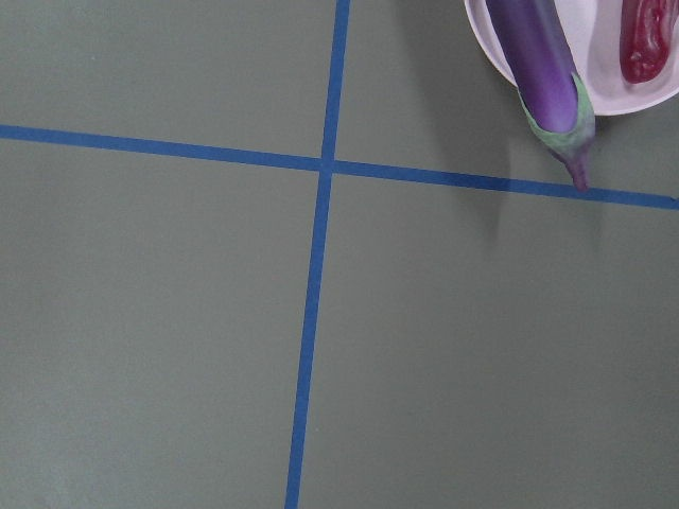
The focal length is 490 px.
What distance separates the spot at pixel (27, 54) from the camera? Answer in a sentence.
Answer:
The z-distance from the camera to the spot at pixel (27, 54) is 373 millimeters.
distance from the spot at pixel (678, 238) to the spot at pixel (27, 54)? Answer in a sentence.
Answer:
Measured in 3D, the distance from the spot at pixel (678, 238) to the spot at pixel (27, 54) is 518 millimeters.
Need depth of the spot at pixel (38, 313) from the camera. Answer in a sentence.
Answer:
Along the camera's viewing axis, the spot at pixel (38, 313) is 380 millimeters out.
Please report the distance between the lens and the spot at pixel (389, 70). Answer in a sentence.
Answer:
The depth of the spot at pixel (389, 70) is 373 millimeters.
